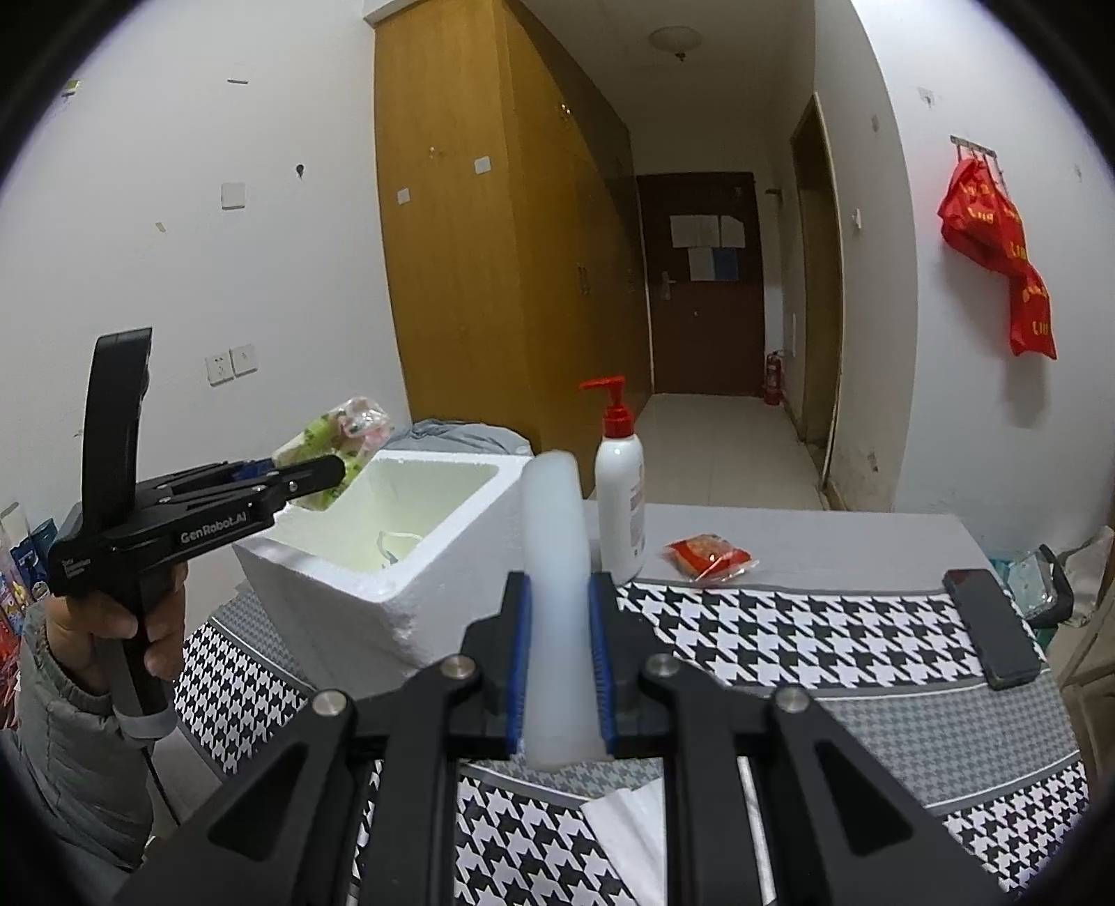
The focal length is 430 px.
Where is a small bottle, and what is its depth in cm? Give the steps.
Pixel: (621, 448)
Opposite edges: (595, 483), (643, 477)
Apparent size = √((643 − 595)² + (483 − 477)²) = 48 px
Actual size ≈ 4.5 cm
Distance = focal length × actual size / apparent size = 430 × 4.5 / 48 = 40.3 cm
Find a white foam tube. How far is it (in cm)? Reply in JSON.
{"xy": [559, 721], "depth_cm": 9.5}
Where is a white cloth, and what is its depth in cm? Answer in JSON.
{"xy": [628, 819], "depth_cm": 19.5}
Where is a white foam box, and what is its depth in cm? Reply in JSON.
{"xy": [357, 617], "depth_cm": 19.1}
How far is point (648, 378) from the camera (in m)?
3.700
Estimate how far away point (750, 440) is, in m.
2.669
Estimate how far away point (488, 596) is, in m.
0.259
